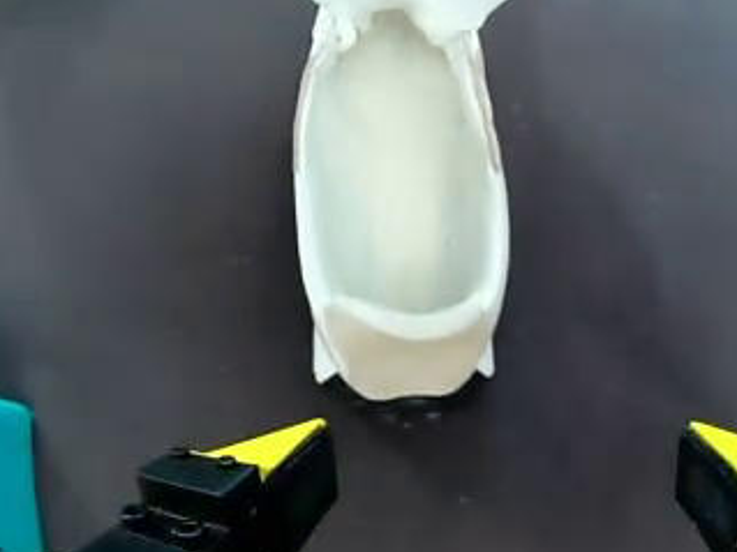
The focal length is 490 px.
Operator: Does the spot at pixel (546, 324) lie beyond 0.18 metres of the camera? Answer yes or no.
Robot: Yes
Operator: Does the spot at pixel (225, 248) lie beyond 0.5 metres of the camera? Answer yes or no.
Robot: No
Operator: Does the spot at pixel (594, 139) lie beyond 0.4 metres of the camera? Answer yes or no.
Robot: No
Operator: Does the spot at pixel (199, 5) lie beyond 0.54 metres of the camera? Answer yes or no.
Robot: No
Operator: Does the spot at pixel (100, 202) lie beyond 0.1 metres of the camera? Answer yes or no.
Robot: Yes
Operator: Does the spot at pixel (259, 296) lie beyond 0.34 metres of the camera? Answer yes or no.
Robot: No
